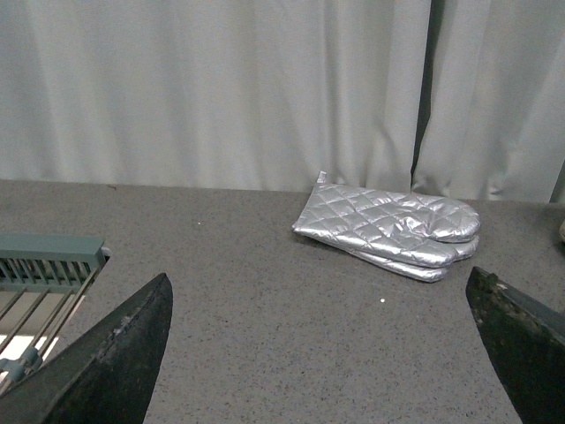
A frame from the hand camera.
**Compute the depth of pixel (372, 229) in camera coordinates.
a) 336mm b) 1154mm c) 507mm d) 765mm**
c) 507mm

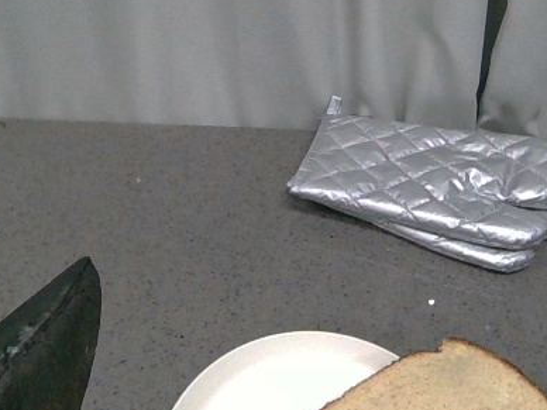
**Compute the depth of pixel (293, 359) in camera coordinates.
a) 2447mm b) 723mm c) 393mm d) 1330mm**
c) 393mm

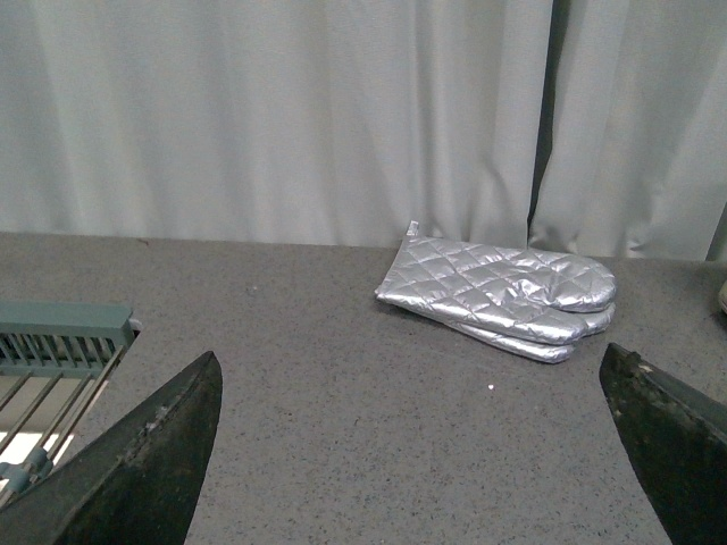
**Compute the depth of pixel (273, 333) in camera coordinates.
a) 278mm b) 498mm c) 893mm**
b) 498mm

